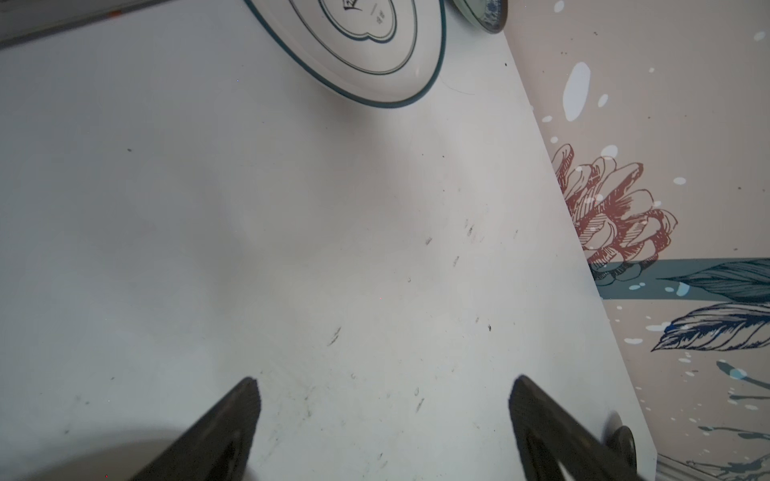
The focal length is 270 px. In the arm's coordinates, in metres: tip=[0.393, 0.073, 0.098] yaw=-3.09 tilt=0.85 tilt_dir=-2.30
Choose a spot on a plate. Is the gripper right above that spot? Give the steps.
Plate: pixel (357, 44)
Spot straight below the gripper: (291, 338)
Gap right in the image ≈ 0.040 m
Gap up in the image ≈ 0.191 m
Image right, in the arm's axes = (cos(yaw), sin(yaw)) = (cos(-3.09), sin(-3.09)) = (-0.999, -0.052)
Image up, in the arm's axes = (-sin(yaw), cos(yaw)) = (0.052, -0.999)
Move = gap right × image right + gap up × image up = 0.040 × (-0.999, -0.052) + 0.191 × (0.052, -0.999) = (-0.030, -0.193) m
Goal = tip + move = (0.393, 0.073) + (-0.030, -0.193) = (0.363, -0.120) m
Distance to move = √((-0.030)² + (-0.193)²) = 0.195 m
Lined up (within 0.02 m)? 0.195 ≥ 0.02, so no
